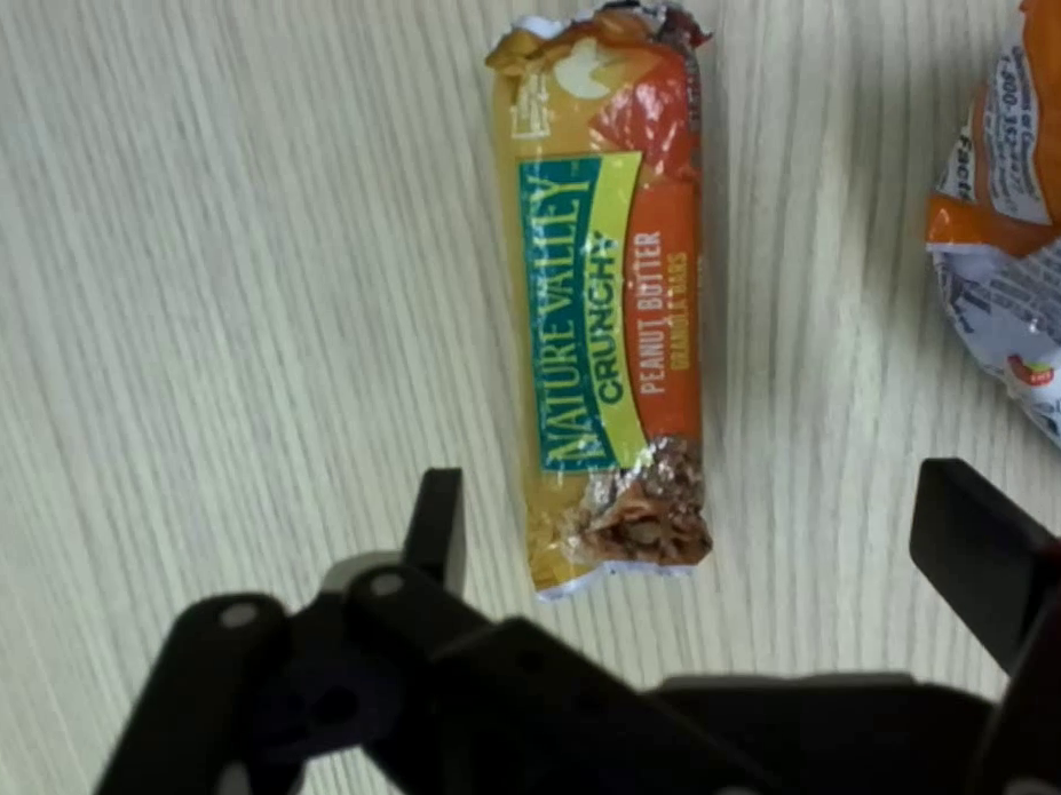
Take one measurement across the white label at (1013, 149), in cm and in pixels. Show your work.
Real span ≈ 3.2 cm
Endpoints: (1004, 49), (1020, 219)
Span in the image = √((1020 - 1004)² + (219 - 49)²) = 171 px
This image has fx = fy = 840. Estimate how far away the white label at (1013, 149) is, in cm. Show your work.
Depth = focal length × real span / span in the image = 840 × 3.2 / 171 = 15.7 cm
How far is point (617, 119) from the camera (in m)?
0.166
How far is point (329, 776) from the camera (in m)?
0.234
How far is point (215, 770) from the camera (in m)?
0.083
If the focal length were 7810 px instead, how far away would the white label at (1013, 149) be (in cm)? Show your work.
Depth = focal length × real span / span in the image = 7810 × 3.2 / 171 = 146.2 cm
